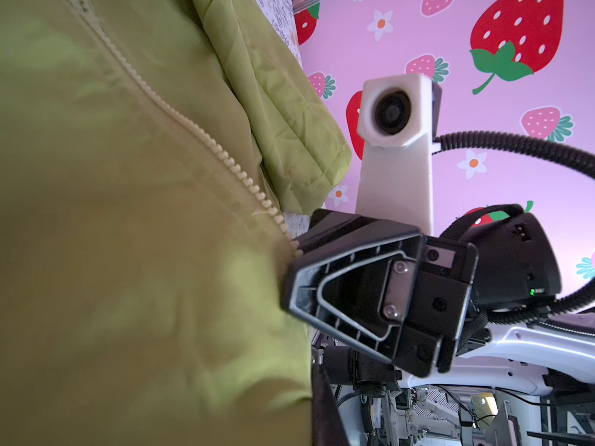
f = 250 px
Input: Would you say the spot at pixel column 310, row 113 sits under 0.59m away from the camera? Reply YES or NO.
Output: YES
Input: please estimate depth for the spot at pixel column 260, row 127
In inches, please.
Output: Its depth is about 12.1in.
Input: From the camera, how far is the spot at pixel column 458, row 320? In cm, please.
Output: Looks like 11.9cm.
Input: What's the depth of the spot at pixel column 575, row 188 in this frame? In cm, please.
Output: It's roughly 52.3cm from the lens.
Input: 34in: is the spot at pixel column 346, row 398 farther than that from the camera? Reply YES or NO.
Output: NO
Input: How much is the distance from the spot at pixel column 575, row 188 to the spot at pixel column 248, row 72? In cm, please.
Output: Straight line: 71.1cm.
